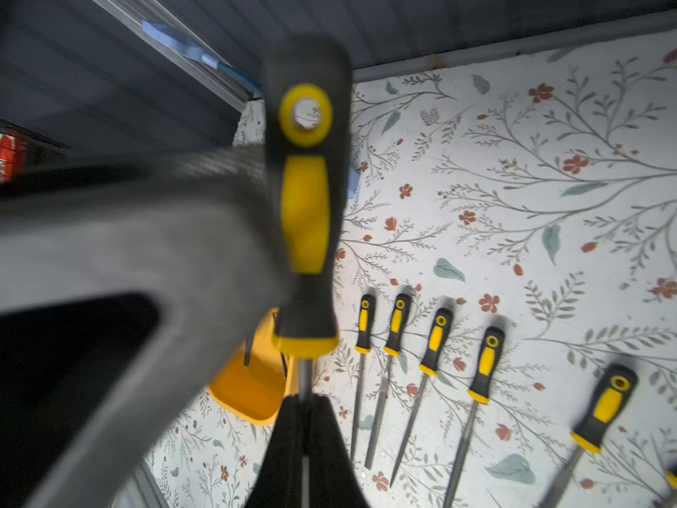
Which is the far one, the point at <600, 364> or the point at <355, 245>? Reply in plain English. In this photo, of the point at <600, 364> and the point at <355, 245>, the more distant one is the point at <355, 245>.
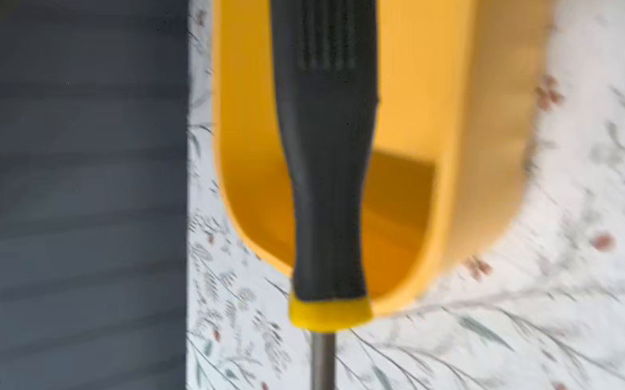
Which is the far one, the point at <284, 325> or the point at <580, 175>? Reply in plain English. In this photo, of the point at <284, 325> and the point at <580, 175>, the more distant one is the point at <284, 325>.
